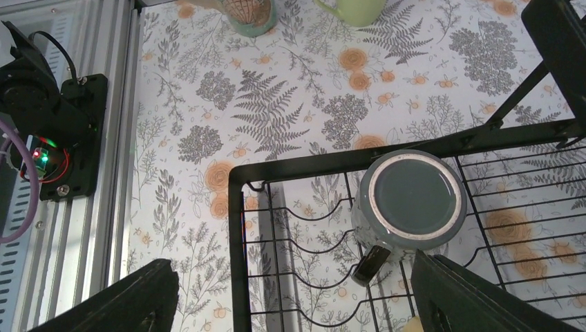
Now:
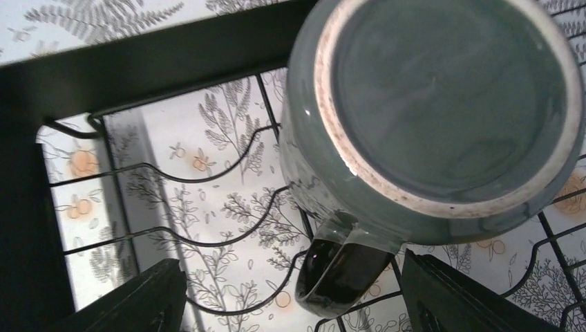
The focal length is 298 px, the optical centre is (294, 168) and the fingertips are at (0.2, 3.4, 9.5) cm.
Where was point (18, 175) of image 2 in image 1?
[238, 204]
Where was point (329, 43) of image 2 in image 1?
[375, 177]
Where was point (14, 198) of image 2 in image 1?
[237, 213]
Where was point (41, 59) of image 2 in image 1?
[249, 164]
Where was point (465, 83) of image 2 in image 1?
[423, 193]
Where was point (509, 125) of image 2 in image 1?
[438, 207]
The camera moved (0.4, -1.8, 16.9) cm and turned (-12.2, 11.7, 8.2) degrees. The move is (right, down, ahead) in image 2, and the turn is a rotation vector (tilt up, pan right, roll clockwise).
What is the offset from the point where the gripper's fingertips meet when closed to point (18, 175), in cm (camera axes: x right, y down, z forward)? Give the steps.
In image 1: (238, 204)
Lens distortion: small
Without the rotation = (238, 204) rotated by (12.2, -11.7, -8.2) degrees = (174, 153)
Shift in x = 174 − 18 = 156 px
Pixels from centre = 174 − 294 = -120 px
Depth = (focal length × move right − pixels from centre × move ahead) ÷ shift = (298 × 0.4 − (-120) × 16.9) ÷ 156 = (119.2 − (-2028)) ÷ 156 = 2147.2 ÷ 156 = 13.8 cm
Right of the camera ≈ -13.0 cm
Down from the camera ≈ 0.3 cm
From the fingertips = (right, down, depth) − fingertips = (-13.0, 0.3, 13.8) − (0.2, 3.4, 9.5) = (-13.2, -3.1, 4.3) cm
Between the fingers? no
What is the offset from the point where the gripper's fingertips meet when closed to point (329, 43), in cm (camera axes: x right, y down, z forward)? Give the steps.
In image 1: (375, 177)
Lens distortion: small
Without the rotation = (375, 177) rotated by (12.2, -11.7, -8.2) degrees = (309, 106)
Shift in y = 106 − 43 = 63 px
Pixels from centre = 106 − 168 = -62 px
Depth = (focal length × move down − pixels from centre × move ahead) ÷ shift = (298 × (-1.8) − (-62) × 16.9) ÷ 63 = (-536.4 − (-1047.8)) ÷ 63 = 511.4 ÷ 63 = 8.1 cm
Right of the camera = (x − centre x) × depth ÷ focal length = (329 − 294) × 8.1 ÷ 298 = 1.0 cm
Down from the camera = (y − centre y) × depth ÷ focal length = (43 − 168) × 8.1 ÷ 298 = -3.4 cm
From the fingertips = (right, down, depth) − fingertips = (1.0, -3.4, 8.1) − (0.2, 3.4, 9.5) = (0.8, -6.8, -1.4) cm
Between the fingers? no
